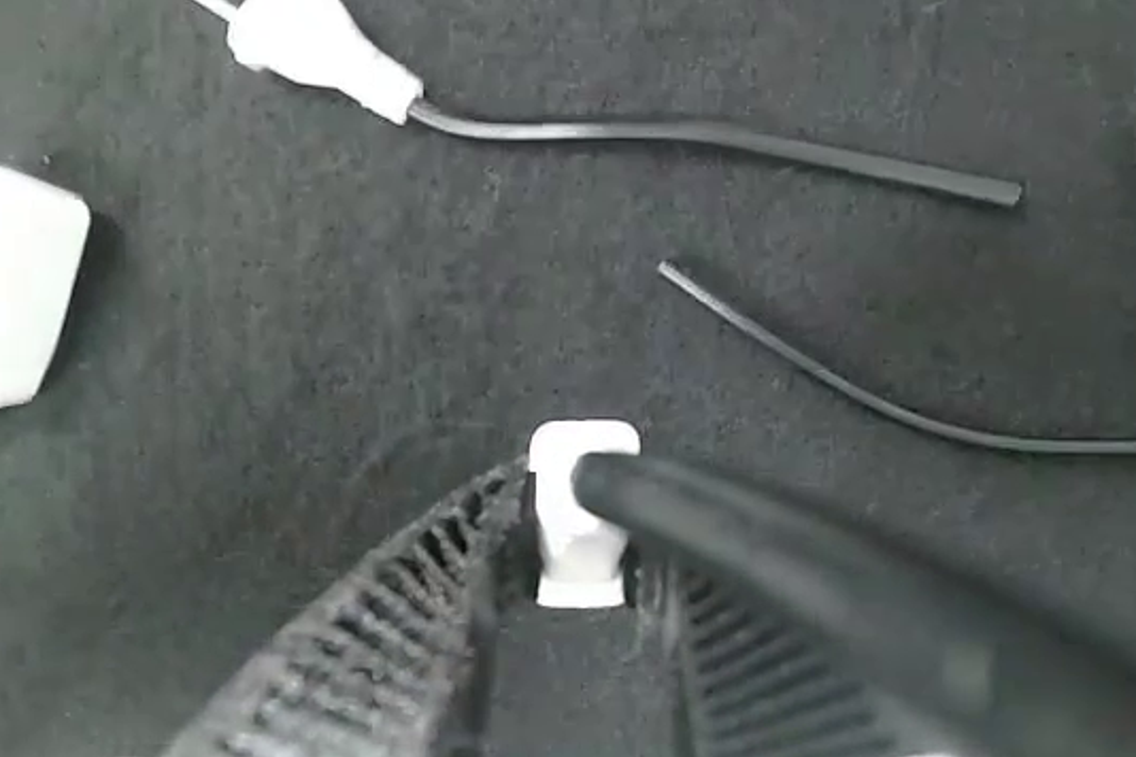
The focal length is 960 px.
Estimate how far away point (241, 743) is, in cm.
8.3
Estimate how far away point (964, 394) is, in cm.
19.0
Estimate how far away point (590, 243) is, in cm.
20.2
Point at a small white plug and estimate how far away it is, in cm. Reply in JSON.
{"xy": [292, 28], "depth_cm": 20.8}
